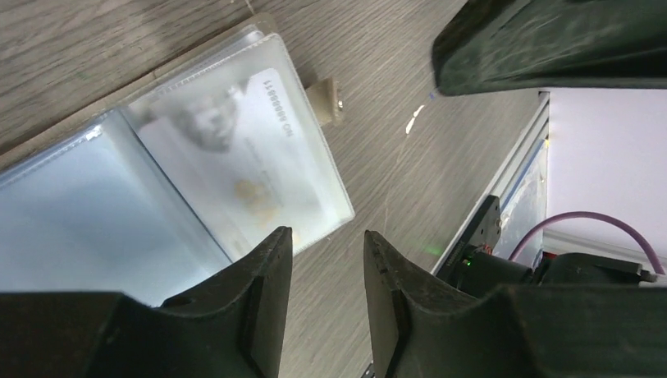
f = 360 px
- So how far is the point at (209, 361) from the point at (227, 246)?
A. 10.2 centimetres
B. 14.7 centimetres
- A
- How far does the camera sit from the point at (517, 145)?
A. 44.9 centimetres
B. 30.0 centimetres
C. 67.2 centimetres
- A
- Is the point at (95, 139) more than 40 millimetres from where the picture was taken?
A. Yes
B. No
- A
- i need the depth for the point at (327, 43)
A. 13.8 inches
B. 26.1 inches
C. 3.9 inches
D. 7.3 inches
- D
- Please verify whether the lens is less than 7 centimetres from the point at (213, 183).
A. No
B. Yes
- A
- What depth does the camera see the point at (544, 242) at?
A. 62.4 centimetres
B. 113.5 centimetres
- A
